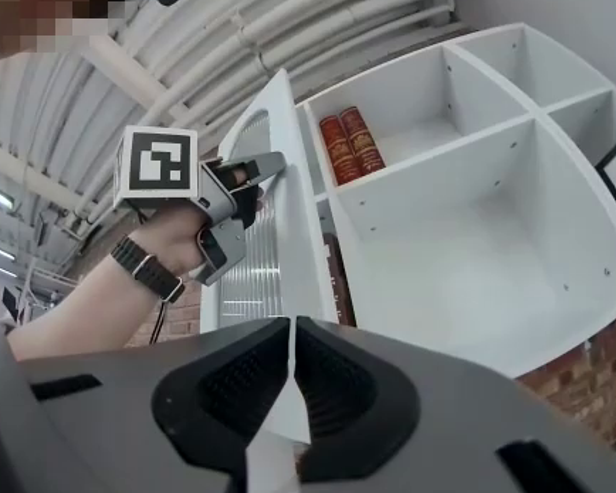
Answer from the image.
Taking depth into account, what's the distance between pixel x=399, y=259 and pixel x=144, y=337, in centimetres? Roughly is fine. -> 127
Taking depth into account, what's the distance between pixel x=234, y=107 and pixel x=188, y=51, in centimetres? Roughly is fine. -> 55
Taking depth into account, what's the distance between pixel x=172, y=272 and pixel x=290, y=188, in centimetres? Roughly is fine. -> 16
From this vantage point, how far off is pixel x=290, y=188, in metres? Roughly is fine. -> 0.26
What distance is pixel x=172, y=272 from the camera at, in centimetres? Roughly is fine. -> 18
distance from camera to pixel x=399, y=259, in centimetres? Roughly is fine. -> 49
